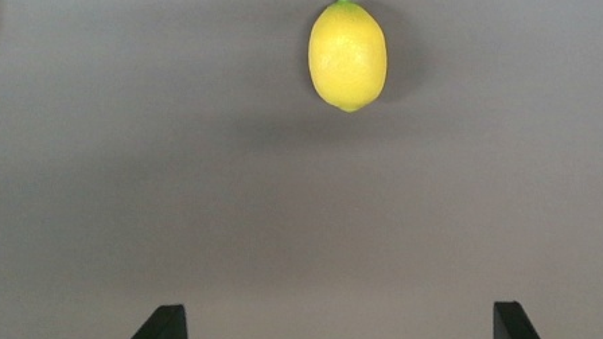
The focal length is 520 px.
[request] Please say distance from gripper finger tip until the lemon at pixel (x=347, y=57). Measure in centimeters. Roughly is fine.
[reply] 25 centimeters.
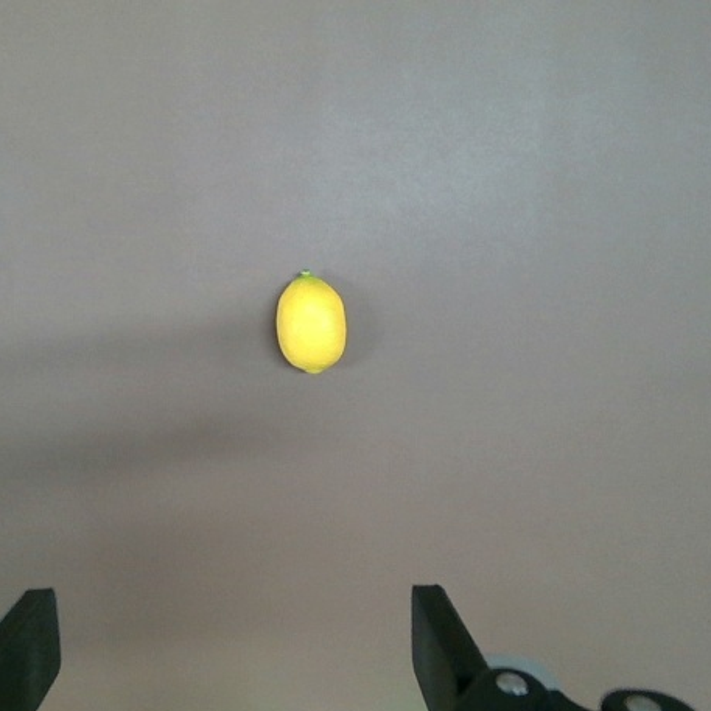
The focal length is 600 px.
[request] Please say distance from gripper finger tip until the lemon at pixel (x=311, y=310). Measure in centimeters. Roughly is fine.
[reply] 37 centimeters.
